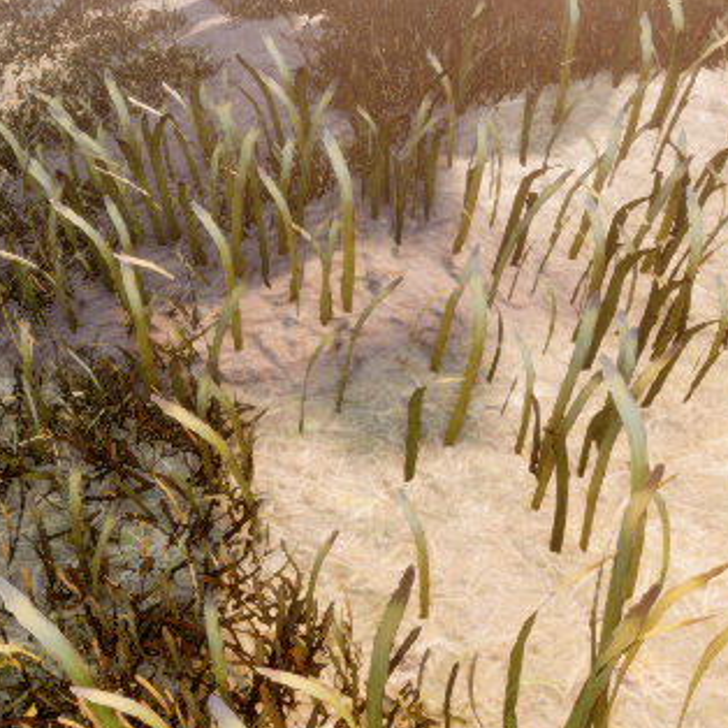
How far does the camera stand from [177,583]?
3441 mm

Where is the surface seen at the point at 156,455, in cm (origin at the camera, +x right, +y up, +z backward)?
(-117, -53, -407)

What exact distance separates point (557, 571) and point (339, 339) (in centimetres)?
216

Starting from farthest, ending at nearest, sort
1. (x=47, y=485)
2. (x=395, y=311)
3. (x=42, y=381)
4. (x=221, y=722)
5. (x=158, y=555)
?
1. (x=395, y=311)
2. (x=42, y=381)
3. (x=47, y=485)
4. (x=158, y=555)
5. (x=221, y=722)

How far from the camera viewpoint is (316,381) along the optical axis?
457cm

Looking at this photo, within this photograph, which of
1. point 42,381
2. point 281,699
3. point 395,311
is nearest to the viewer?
point 281,699

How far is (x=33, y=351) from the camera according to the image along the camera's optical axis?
4.92m

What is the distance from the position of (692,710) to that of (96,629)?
8.15 ft

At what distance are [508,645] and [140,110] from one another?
29.2 feet

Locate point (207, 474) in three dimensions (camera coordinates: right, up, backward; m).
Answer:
(-0.80, -0.57, -3.66)

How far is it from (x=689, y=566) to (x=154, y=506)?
2651mm

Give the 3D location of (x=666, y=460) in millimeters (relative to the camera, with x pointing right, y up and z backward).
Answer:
(1700, -576, -4296)

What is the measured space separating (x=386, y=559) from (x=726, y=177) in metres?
5.21

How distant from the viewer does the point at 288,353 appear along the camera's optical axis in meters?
4.78

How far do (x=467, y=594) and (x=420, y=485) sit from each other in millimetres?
791

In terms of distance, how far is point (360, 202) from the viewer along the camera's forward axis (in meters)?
6.55

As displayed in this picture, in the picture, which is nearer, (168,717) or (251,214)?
(168,717)

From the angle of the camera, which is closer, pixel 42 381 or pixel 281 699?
pixel 281 699

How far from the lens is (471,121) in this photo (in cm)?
773

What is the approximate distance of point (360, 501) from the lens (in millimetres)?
3878

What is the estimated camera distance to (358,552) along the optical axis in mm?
3593

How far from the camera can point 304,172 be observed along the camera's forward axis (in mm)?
5795

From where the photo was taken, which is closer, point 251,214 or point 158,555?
point 158,555
